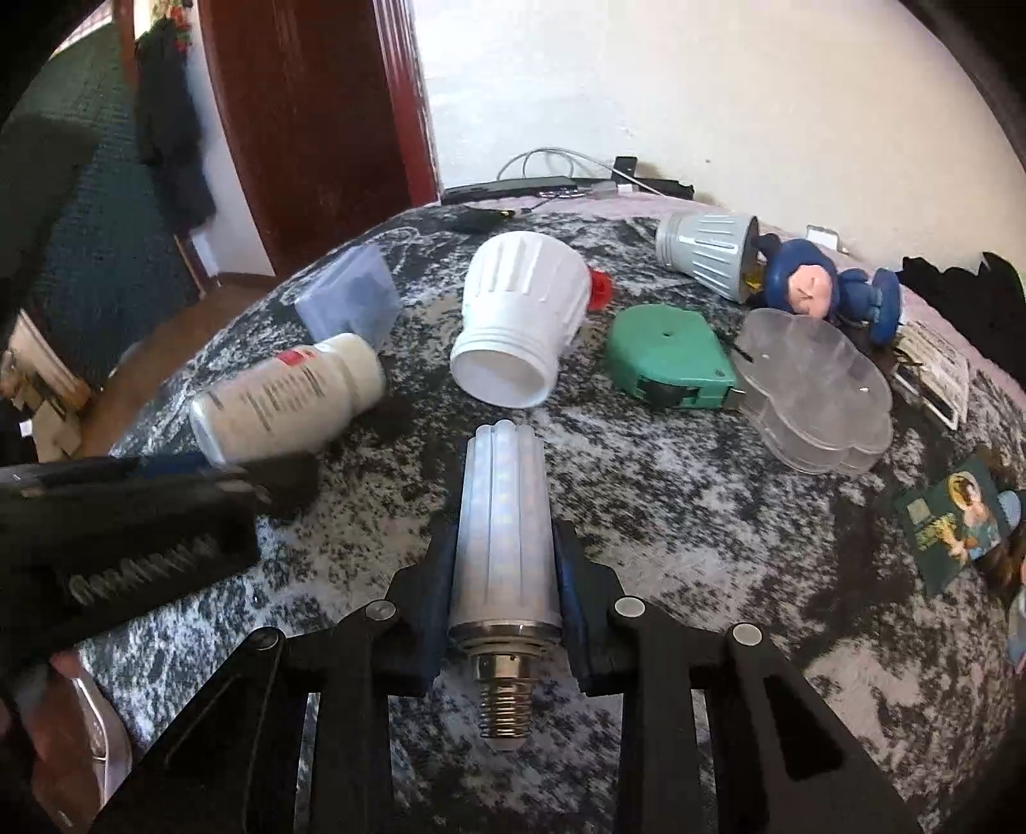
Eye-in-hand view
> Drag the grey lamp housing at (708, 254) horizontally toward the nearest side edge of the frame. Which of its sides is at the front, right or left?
right
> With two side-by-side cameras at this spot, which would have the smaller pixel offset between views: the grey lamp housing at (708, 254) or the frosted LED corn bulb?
the grey lamp housing
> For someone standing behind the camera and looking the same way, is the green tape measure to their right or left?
right
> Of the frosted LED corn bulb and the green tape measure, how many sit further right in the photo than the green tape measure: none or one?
none
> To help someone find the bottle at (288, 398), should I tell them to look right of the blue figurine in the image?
no
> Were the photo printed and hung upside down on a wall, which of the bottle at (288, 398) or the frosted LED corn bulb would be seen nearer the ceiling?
the frosted LED corn bulb
